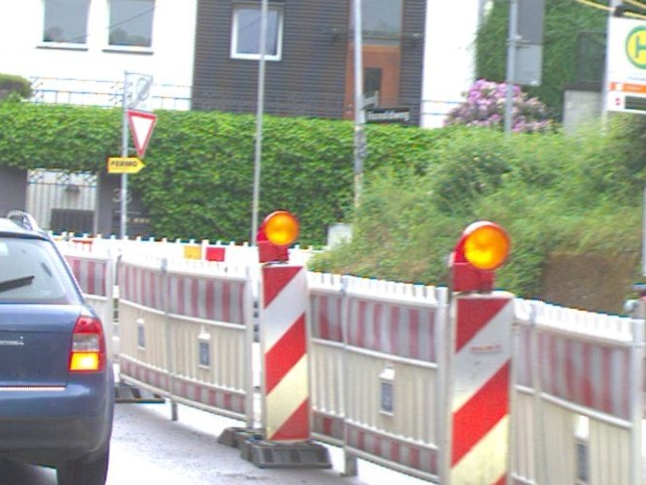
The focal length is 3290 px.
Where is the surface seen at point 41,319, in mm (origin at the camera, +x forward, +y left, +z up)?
(15458, 1319, -360)

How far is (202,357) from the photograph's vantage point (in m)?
22.4

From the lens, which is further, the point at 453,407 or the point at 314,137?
the point at 314,137

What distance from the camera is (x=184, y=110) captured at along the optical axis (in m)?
52.5

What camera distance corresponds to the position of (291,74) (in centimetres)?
5287

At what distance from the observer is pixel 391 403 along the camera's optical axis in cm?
1779

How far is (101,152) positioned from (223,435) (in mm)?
34275

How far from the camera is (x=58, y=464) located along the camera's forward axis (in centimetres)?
1627

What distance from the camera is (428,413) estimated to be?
17.0 meters

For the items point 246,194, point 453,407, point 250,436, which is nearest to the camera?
point 453,407

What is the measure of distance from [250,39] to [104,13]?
18.1ft

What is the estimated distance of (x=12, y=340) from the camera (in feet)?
50.5

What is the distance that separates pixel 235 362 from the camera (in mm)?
21334

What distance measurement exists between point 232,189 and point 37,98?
137 inches

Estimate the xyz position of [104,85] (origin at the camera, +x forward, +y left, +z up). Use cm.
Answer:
(5657, 375, 267)

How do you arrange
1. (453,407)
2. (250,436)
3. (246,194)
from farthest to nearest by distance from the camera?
(246,194) → (250,436) → (453,407)

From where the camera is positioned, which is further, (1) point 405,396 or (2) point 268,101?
(2) point 268,101

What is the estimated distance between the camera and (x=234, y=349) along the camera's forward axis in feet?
70.0

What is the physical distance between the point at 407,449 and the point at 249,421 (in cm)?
313

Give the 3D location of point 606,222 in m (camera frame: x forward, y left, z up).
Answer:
(35.30, -3.04, 0.21)

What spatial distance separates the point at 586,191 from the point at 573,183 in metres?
0.66

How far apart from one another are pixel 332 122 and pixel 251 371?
32568 mm

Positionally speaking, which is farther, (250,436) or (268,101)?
(268,101)
